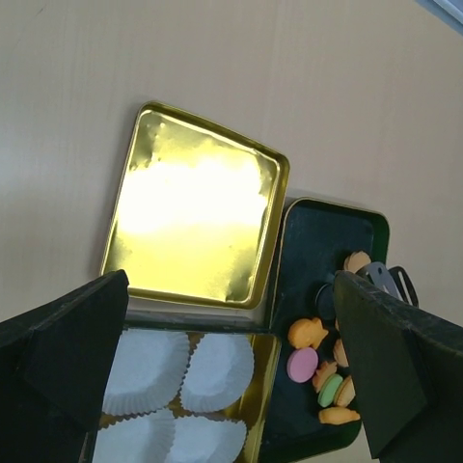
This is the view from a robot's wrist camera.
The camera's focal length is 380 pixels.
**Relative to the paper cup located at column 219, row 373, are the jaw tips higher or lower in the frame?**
higher

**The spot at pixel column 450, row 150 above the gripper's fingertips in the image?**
yes

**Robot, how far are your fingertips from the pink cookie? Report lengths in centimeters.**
about 34.2 centimeters

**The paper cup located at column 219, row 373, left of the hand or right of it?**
left

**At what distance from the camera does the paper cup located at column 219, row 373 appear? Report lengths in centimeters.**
about 39.3 centimeters

